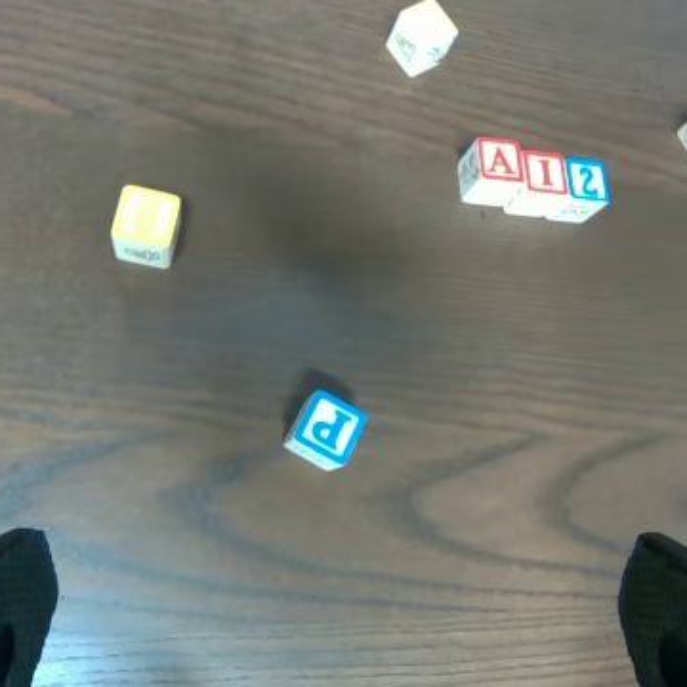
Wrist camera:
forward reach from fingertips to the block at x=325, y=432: 18.7 centimeters
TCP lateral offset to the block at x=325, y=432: 0.3 centimeters left
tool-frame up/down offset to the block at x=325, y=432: 10.3 centimeters down
